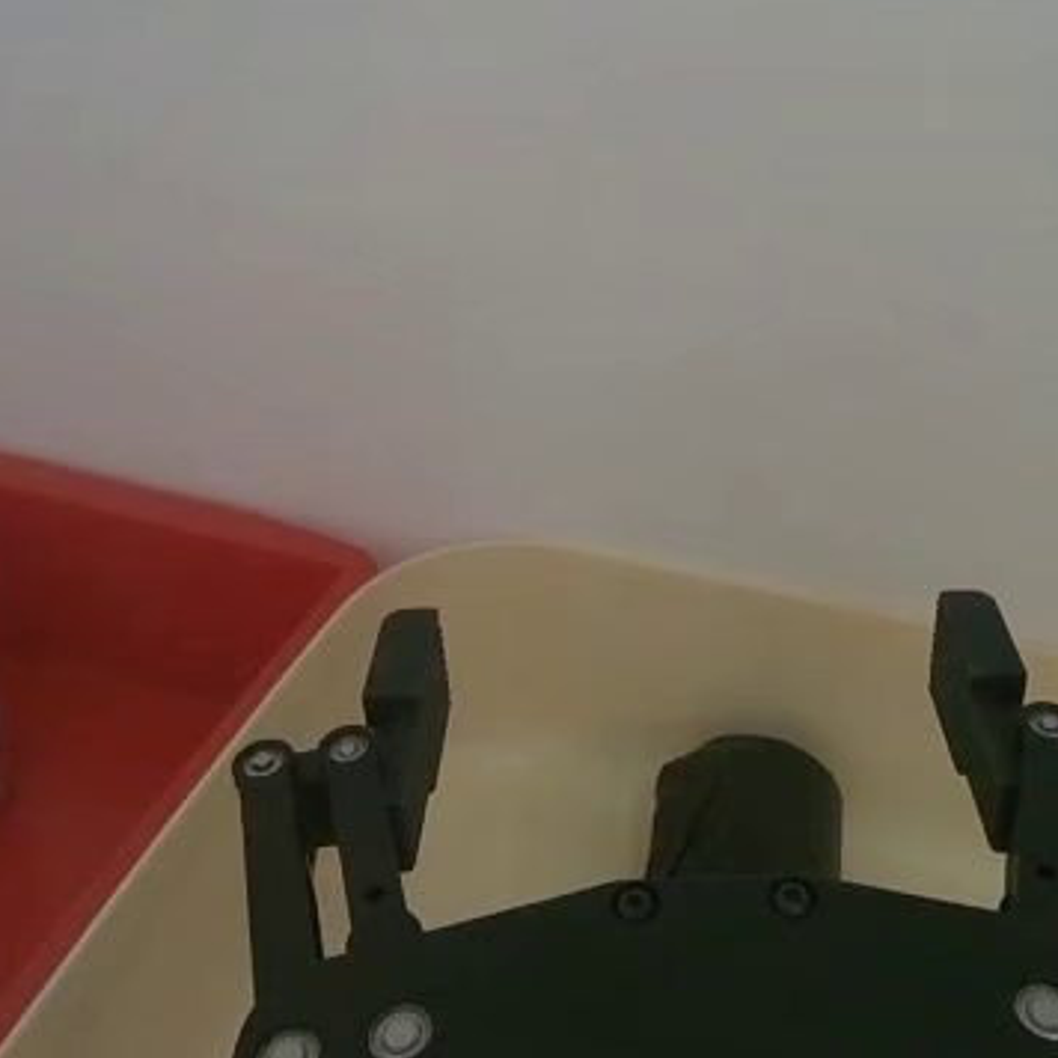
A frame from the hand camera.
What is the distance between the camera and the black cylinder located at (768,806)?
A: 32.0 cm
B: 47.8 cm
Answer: A
